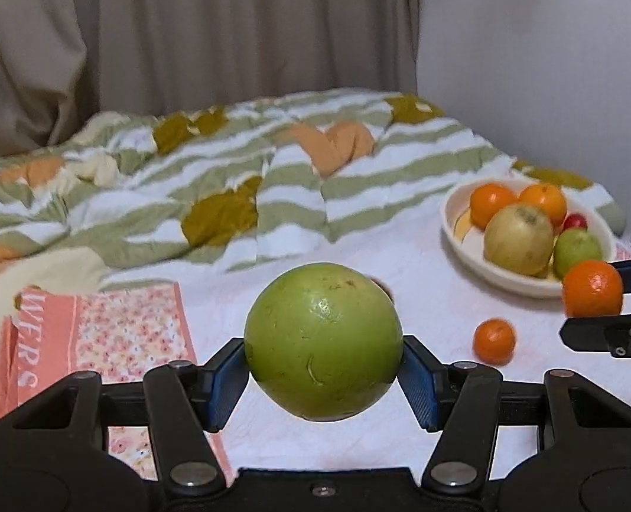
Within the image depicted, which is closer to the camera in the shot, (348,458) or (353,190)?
(348,458)

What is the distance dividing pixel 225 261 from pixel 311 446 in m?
0.465

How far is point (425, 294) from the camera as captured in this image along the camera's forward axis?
39.8 centimetres

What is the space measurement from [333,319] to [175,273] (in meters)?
0.641

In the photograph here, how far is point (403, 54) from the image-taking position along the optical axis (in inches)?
56.11

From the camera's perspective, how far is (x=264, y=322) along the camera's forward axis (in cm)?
12.9

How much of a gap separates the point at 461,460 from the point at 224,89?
4.929ft

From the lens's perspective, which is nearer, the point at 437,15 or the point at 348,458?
the point at 348,458

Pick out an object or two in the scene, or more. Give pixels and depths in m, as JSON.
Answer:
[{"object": "small orange", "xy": [494, 341], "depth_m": 0.320}, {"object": "striped floral quilt", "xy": [206, 190], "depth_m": 0.904}, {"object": "large green fruit", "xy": [322, 341], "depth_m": 0.121}]

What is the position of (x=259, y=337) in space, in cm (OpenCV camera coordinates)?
(-1.7, 2.4, 13.0)

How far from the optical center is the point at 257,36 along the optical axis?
1298 mm

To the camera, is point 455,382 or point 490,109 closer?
point 455,382

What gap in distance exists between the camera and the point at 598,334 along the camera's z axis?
0.550 ft

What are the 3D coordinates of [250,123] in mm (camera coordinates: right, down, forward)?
(-174, -355, 1139)

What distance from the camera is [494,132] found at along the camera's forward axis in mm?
1210

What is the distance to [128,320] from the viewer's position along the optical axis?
0.388 m

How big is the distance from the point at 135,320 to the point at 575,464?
15.42 inches

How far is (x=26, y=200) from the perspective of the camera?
0.835 m
